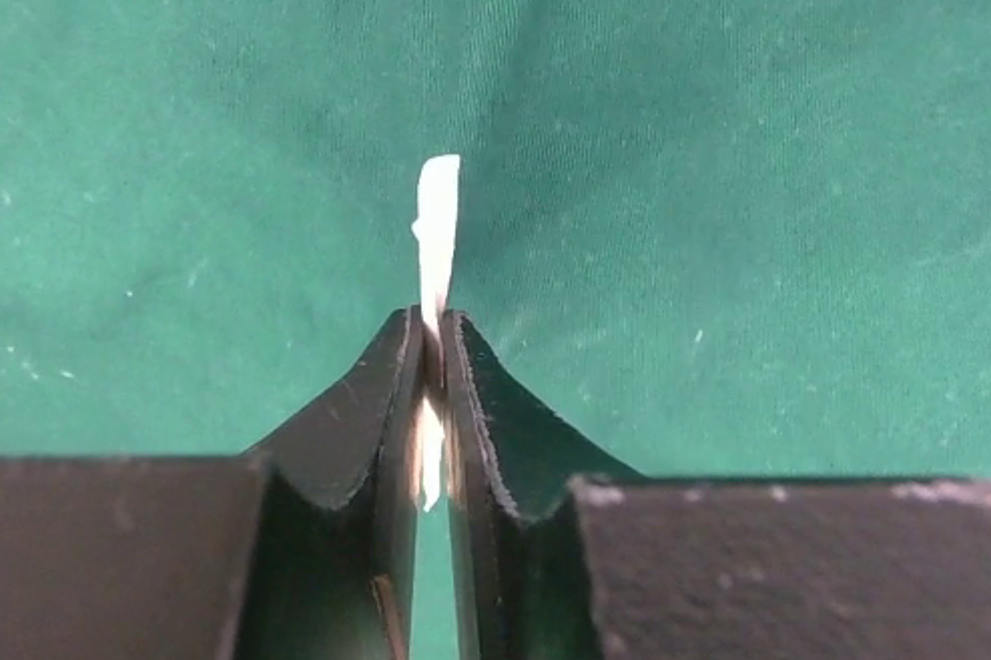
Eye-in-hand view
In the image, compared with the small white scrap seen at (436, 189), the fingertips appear lower.
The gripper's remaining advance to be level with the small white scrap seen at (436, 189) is 0.051 m.
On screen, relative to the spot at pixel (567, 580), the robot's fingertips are higher.
